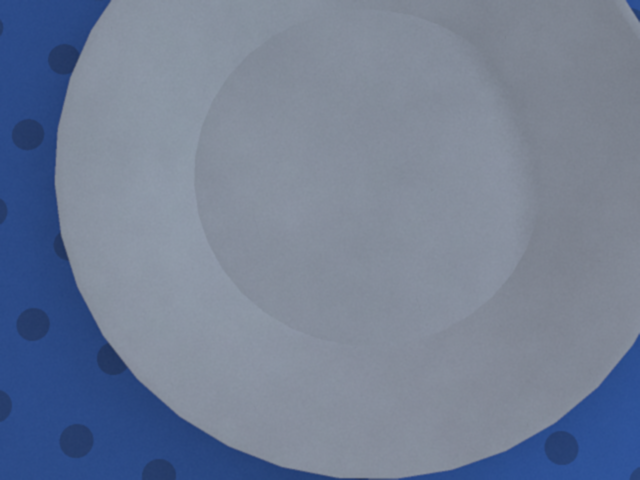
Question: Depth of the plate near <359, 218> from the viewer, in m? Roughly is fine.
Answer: 0.49

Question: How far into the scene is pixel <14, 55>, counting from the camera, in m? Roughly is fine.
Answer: 0.51

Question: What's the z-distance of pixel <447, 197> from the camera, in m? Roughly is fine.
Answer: 0.49

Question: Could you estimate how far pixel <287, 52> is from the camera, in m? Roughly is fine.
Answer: 0.50

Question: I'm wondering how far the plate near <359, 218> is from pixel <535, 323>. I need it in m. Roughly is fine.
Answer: 0.07

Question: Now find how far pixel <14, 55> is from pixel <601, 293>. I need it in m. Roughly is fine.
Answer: 0.22

